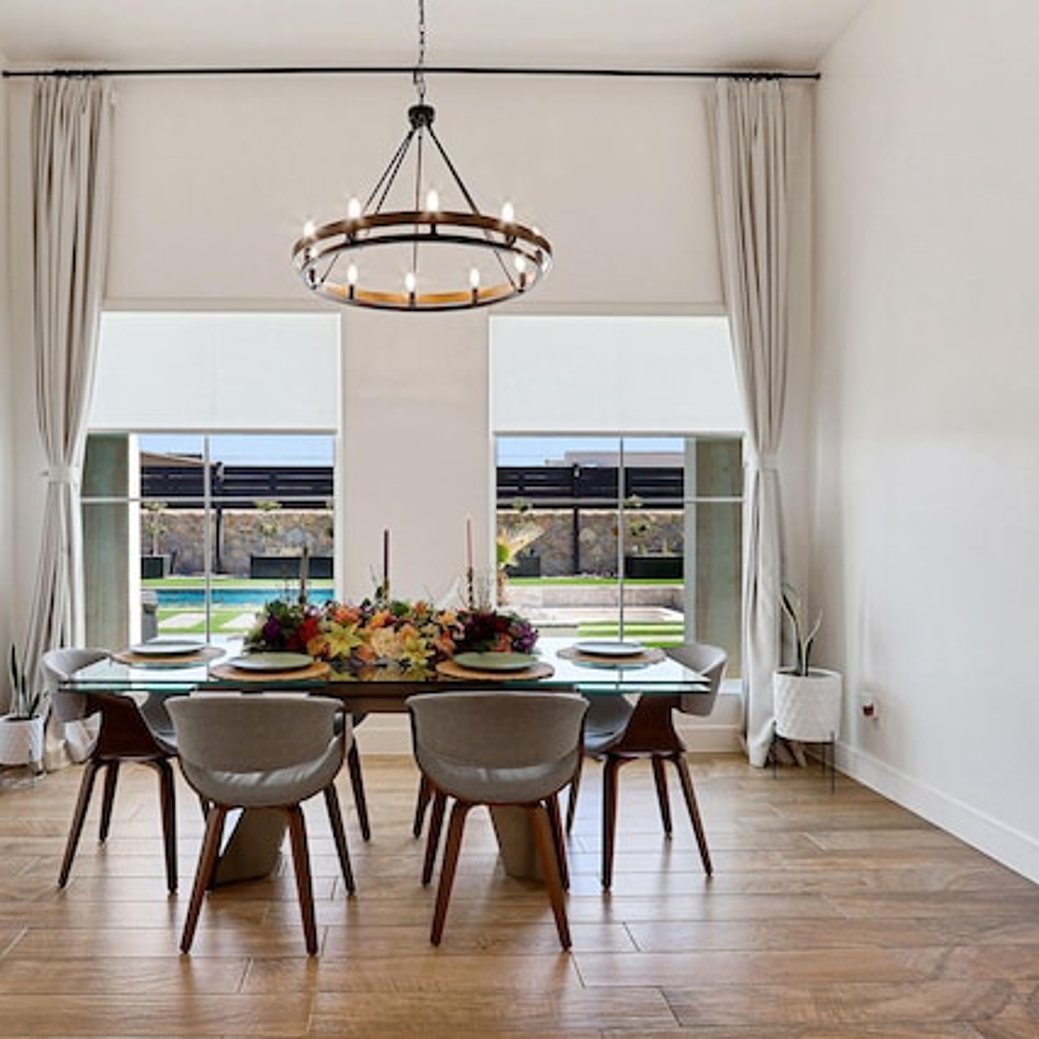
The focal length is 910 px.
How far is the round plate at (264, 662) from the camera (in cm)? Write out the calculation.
Opposite edges: (227, 662), (313, 662)
Real size ≈ 30.4 cm
Apparent size = 313 - 227 = 86 px
Distance from the camera = focal length * real size / apparent size = 910 * 30.4 / 86 = 321.7 cm
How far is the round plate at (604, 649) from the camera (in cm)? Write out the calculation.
Opposite edges: (574, 649), (644, 649)
Real size ≈ 26.9 cm
Apparent size = 644 - 574 = 70 px
Distance from the camera = focal length * real size / apparent size = 910 * 26.9 / 70 = 349.7 cm
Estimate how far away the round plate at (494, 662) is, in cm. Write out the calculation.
Opposite edges: (452, 660), (537, 662)
Real size ≈ 29.9 cm
Apparent size = sqrt((537 - 452)^2 + (662 - 660)^2) = 85 px
Distance from the camera = focal length * real size / apparent size = 910 * 29.9 / 85 = 320.1 cm
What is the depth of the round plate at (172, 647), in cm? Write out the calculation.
Opposite edges: (129, 650), (206, 646)
Real size ≈ 29.4 cm
Apparent size = sqrt((206 - 129)^2 + (650 - 646)^2) = 77 px
Distance from the camera = focal length * real size / apparent size = 910 * 29.4 / 77 = 347.5 cm
